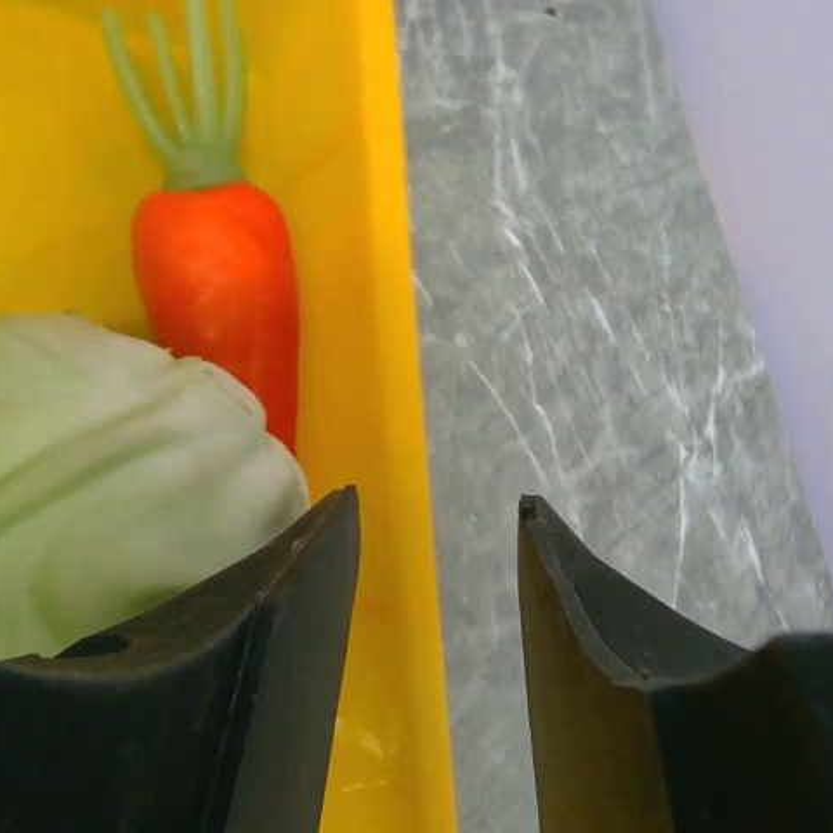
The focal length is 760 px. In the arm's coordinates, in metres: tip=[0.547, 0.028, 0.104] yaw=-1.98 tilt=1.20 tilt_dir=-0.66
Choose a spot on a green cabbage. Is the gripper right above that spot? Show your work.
Green cabbage: at (42, 472)
Spot straight below the gripper: (280, 540)
Gap right in the picture ≈ -0.069 m
Gap up in the picture ≈ -0.001 m
Picture right, in the arm's axes = (cos(yaw), sin(yaw)) = (cos(-1.98), sin(-1.98)) = (-0.398, -0.917)
Picture up, in the arm's axes = (-sin(yaw), cos(yaw)) = (0.917, -0.398)
Move = gap right × picture right + gap up × picture up = -0.069 × (-0.398, -0.917) + (-0.001) × (0.917, -0.398) = (0.027, 0.064) m
Target = tip + move = (0.547, 0.028) + (0.027, 0.064) = (0.574, 0.092) m
Distance to move = √(0.027² + 0.064²) = 0.069 m
Lined up (within 0.02 m)? 0.069 ≥ 0.02, so no
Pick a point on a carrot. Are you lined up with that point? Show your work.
Carrot: at (212, 238)
Spot straight below the gripper: (280, 540)
Gap right in the picture ≈ -0.036 m
Gap up in the picture ≈ 0.071 m
Picture right, in the arm's axes = (cos(yaw), sin(yaw)) = (cos(-1.98), sin(-1.98)) = (-0.398, -0.917)
Picture up, in the arm's axes = (-sin(yaw), cos(yaw)) = (0.917, -0.398)
Move = gap right × picture right + gap up × picture up = -0.036 × (-0.398, -0.917) + 0.071 × (0.917, -0.398) = (0.079, 0.005) m
Target = tip + move = (0.547, 0.028) + (0.079, 0.005) = (0.626, 0.033) m
Distance to move = √(0.079² + 0.005²) = 0.079 m
Lined up (within 0.02 m)? 0.079 ≥ 0.02, so no
